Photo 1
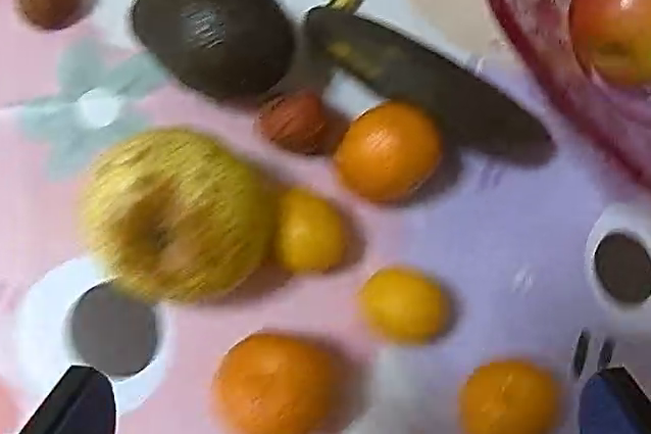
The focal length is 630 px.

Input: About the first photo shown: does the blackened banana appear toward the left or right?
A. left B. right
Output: B. right
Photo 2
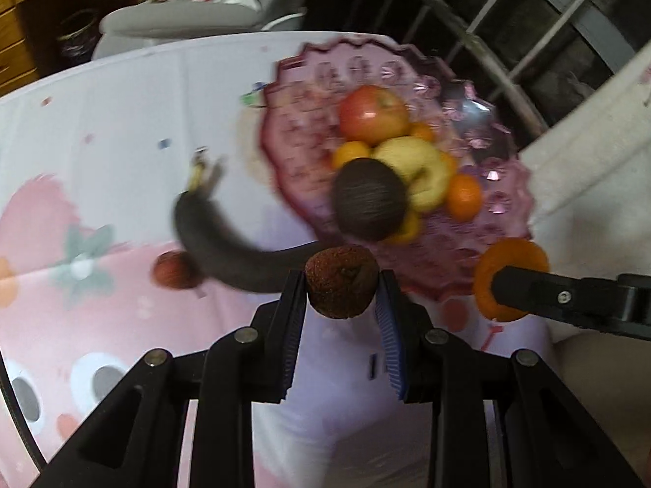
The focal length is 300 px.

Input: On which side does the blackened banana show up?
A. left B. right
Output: A. left
